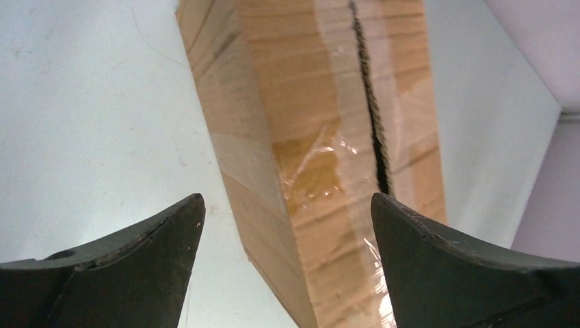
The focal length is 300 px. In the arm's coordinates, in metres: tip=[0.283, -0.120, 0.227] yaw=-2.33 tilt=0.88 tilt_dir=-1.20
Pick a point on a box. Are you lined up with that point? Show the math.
Box: pixel (310, 70)
Going straight down, the gripper lands at: (203, 160)
Offset right in the image ≈ 0.022 m
Offset up in the image ≈ 0.069 m
Image right, in the arm's axes = (cos(yaw), sin(yaw)) = (cos(-2.33), sin(-2.33)) = (-0.688, -0.725)
Image up, in the arm's axes = (-sin(yaw), cos(yaw)) = (0.725, -0.688)
Move = offset right × image right + offset up × image up = 0.022 × (-0.688, -0.725) + 0.069 × (0.725, -0.688) = (0.035, -0.063) m
New position = tip + move = (0.283, -0.120) + (0.035, -0.063) = (0.318, -0.183) m
Distance to move = √(0.035² + (-0.063)²) = 0.072 m
Lined up (within 0.02 m)? 0.072 ≥ 0.02, so no
